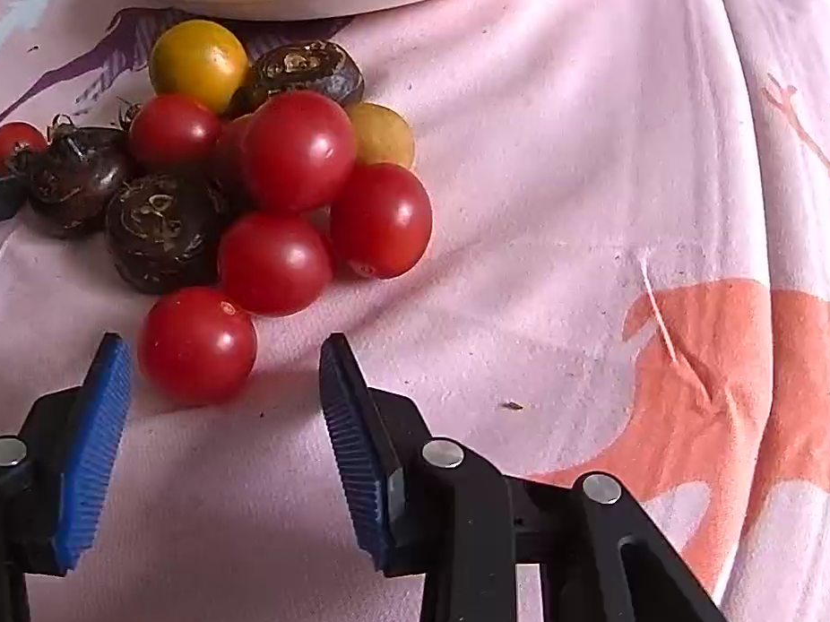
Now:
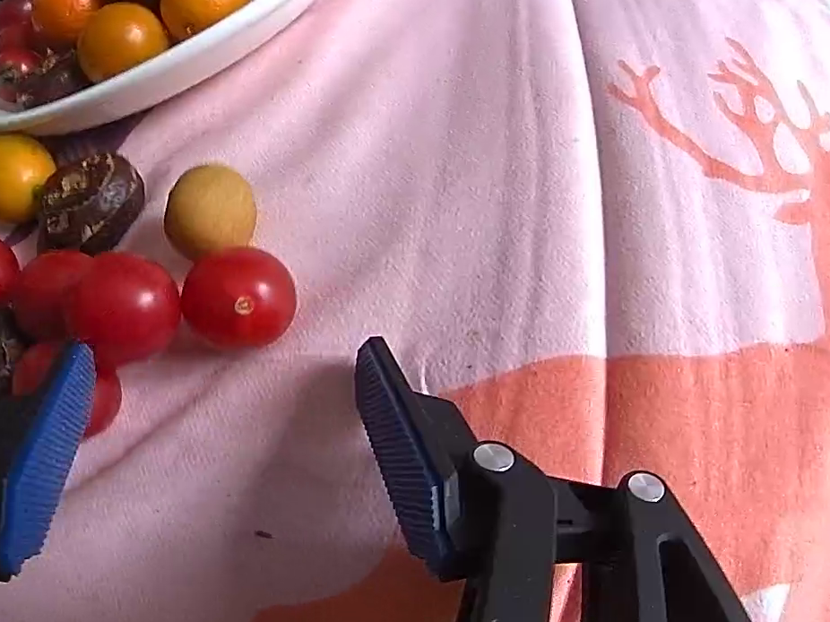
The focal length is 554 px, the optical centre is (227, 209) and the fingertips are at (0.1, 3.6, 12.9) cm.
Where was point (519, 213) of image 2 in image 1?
[706, 164]
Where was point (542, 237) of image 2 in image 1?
[724, 186]
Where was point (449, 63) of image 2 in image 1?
[635, 38]
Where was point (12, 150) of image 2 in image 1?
[205, 26]
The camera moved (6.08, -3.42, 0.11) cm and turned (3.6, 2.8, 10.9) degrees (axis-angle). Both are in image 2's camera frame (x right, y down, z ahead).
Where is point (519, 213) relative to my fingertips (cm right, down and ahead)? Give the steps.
In image 1: (706, 164)
Lens distortion: too large to triangulate
Depth ≈ 13.1 cm
Right of the camera ≈ 7.7 cm
Down from the camera ≈ 0.1 cm
Offset = (right, down, depth) − fingertips = (7.7, 0.1, 13.1) − (0.1, 3.6, 12.9) = (7.6, -3.5, 0.2) cm
Would closing now pinch that exact spot? no
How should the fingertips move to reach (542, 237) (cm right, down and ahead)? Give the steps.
In image 1: (724, 186)
Lens distortion: too large to triangulate
Depth ≈ 12.3 cm
Right of the camera ≈ 7.9 cm
Down from the camera ≈ 0.7 cm
Offset = (right, down, depth) − fingertips = (7.9, 0.7, 12.3) − (0.1, 3.6, 12.9) = (7.8, -2.9, -0.6) cm
Would closing now pinch that exact spot? no
